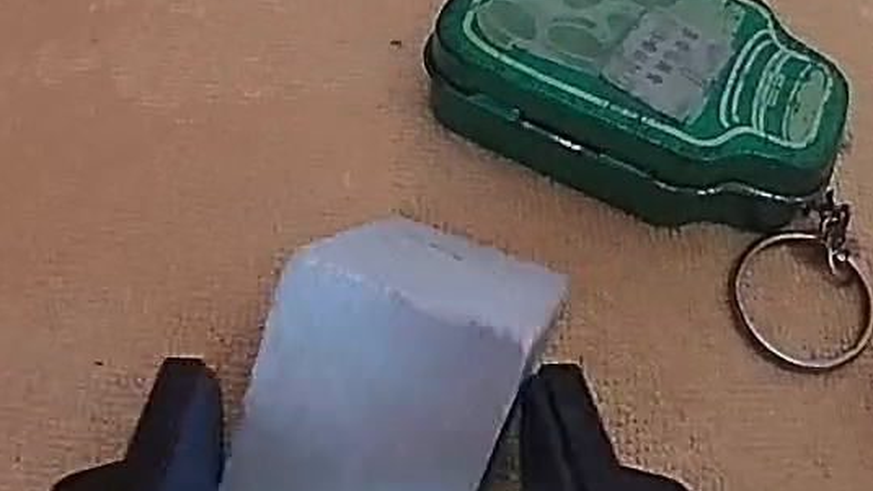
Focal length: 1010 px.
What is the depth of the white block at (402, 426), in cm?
12.0
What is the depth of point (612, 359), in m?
0.139
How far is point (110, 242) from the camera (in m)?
0.148
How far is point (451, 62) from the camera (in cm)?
15.4
